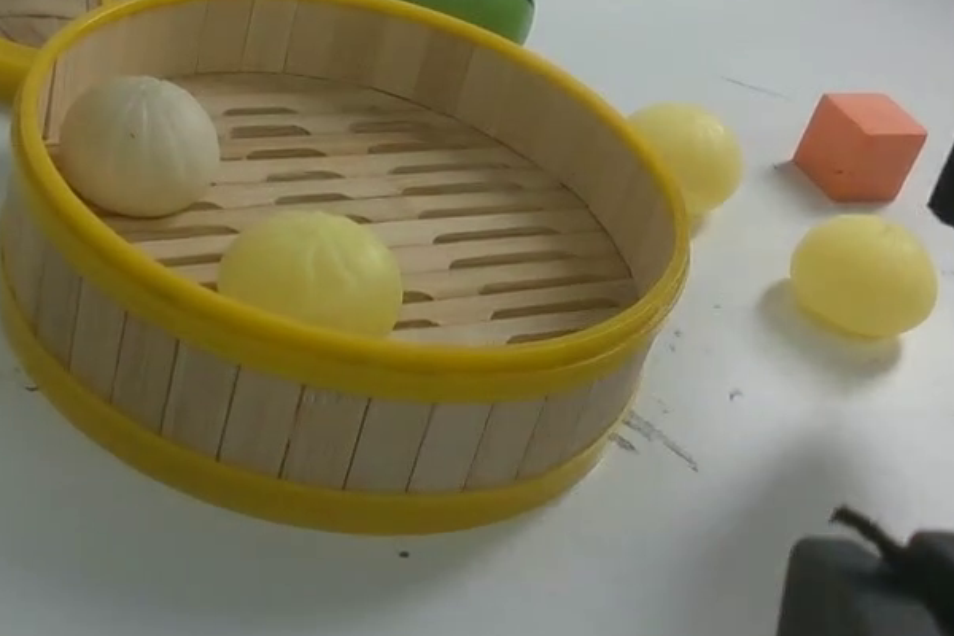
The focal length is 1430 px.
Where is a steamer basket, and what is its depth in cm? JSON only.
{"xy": [404, 124], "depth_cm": 53.5}
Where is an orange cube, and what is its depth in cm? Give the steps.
Location: (864, 135)
Endpoints: (833, 200), (885, 95)
Apparent size = √((885 - 833)² + (200 - 95)²) = 117 px
True size ≈ 5.2 cm
Depth = focal length · true size / apparent size = 1430 · 5.2 / 117 = 63.6 cm
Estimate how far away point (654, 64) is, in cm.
70.2
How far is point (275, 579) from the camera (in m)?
0.388
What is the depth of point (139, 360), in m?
0.394
